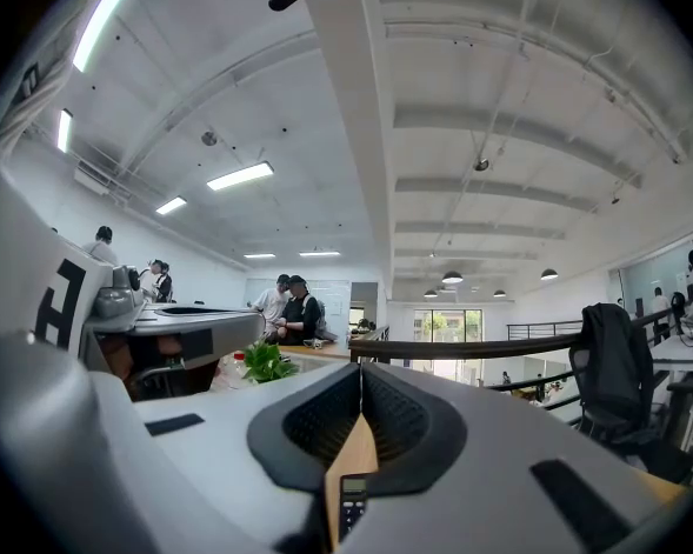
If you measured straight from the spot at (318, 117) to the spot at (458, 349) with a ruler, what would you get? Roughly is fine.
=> 3.1 metres
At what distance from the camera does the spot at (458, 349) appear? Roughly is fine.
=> 0.7 metres
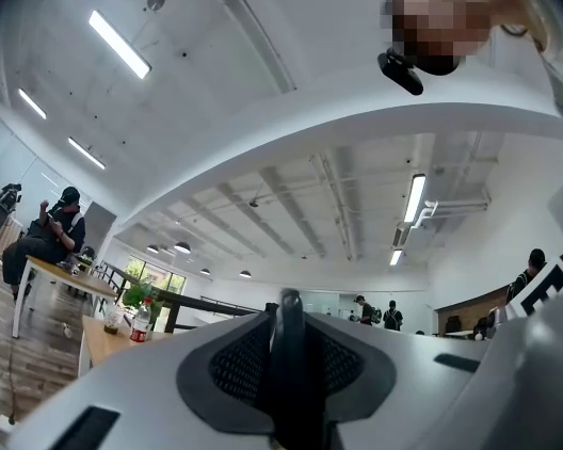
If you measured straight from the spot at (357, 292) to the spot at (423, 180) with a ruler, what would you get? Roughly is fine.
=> 5.0 metres
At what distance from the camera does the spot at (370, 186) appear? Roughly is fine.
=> 3.0 metres
